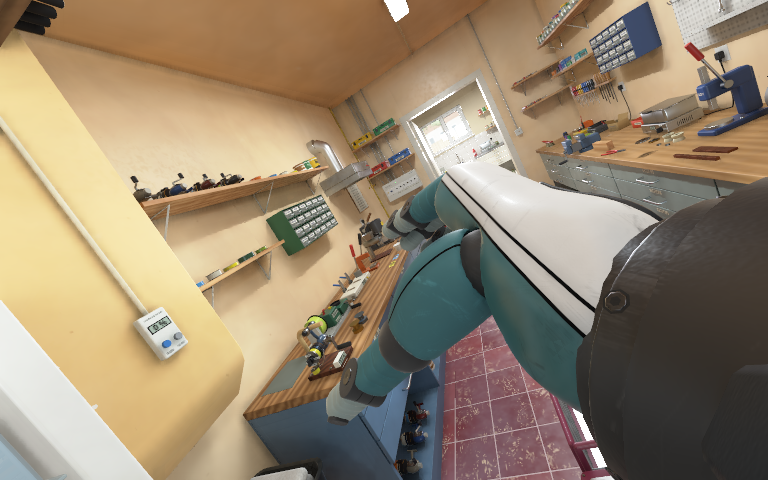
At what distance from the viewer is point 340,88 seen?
3.673 m

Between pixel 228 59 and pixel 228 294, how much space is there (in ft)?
5.335

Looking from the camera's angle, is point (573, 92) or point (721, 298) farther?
point (573, 92)

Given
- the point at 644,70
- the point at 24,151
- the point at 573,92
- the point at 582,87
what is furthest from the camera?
the point at 573,92

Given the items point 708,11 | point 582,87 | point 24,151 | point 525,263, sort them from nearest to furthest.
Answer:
1. point 525,263
2. point 24,151
3. point 708,11
4. point 582,87

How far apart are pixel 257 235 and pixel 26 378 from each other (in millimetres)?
1531

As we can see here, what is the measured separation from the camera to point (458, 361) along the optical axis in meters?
2.333

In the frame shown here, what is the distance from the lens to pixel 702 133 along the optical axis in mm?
1521

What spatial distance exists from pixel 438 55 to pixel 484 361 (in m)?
3.584

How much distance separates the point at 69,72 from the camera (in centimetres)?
130.7

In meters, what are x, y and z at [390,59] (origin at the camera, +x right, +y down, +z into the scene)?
(0.079, -2.195, 3.641)

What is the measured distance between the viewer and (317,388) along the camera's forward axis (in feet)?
3.969

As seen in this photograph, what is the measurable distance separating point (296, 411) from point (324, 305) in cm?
98.0

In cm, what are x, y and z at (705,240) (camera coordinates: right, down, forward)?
(4.2, 0.0, 3.9)

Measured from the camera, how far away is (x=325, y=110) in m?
4.024

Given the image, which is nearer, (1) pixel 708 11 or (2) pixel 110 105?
(2) pixel 110 105

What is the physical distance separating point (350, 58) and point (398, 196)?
1.868 m

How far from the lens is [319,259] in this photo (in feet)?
7.863

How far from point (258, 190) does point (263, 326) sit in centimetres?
90.2

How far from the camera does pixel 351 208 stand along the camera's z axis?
3.396m

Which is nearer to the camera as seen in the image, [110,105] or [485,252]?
[485,252]

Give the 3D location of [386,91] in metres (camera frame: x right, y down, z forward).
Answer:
(0.034, -2.002, 4.036)

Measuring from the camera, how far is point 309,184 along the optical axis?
2773 millimetres
